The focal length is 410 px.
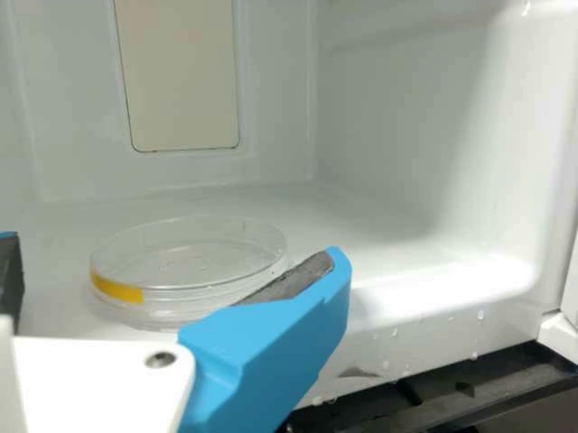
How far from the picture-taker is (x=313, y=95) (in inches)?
15.01

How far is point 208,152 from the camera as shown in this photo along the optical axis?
1.222ft
